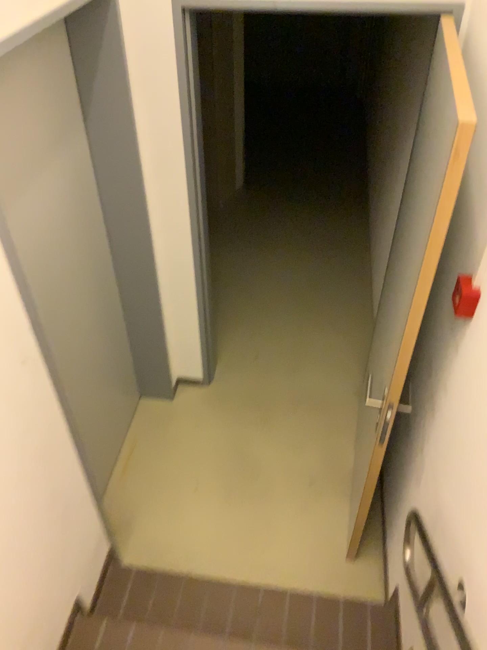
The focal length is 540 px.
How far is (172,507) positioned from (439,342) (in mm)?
1567

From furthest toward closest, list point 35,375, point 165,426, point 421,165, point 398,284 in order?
1. point 165,426
2. point 421,165
3. point 398,284
4. point 35,375

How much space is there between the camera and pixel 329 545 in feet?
8.25

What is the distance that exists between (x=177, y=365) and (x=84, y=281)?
99 cm

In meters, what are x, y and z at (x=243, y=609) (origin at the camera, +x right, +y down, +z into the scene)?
(0.00, 1.14, 2.12)

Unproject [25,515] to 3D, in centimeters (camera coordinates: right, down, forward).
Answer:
(-62, 56, 154)

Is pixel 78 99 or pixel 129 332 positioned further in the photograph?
pixel 129 332

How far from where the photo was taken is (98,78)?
2012mm

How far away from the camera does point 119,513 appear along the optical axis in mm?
2617

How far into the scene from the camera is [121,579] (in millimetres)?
2295

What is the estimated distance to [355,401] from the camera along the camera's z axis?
3156 mm

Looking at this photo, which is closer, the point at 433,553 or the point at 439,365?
the point at 433,553

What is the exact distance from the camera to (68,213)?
6.78ft

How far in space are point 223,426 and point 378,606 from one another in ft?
4.00

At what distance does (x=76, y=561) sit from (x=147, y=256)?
1300 mm

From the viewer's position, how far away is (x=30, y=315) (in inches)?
58.3

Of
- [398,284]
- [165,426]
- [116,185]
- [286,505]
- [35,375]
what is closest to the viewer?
[35,375]

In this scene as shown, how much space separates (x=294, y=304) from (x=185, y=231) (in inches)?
56.0

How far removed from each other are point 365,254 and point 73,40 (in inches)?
113

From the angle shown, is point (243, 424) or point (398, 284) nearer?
point (398, 284)

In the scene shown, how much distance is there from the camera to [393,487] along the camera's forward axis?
227 centimetres

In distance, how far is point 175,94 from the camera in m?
2.11

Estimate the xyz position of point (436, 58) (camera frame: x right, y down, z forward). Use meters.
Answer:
(0.70, -0.93, 1.95)
